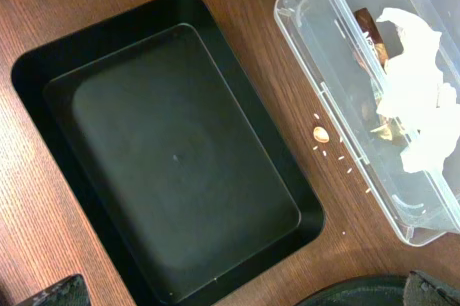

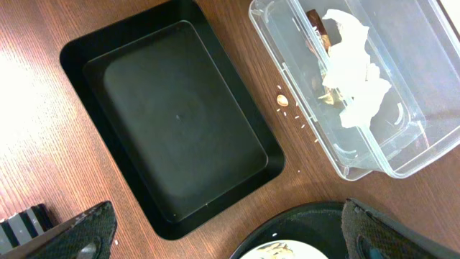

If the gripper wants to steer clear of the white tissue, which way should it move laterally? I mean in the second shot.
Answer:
left
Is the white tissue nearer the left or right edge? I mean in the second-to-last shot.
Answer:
right
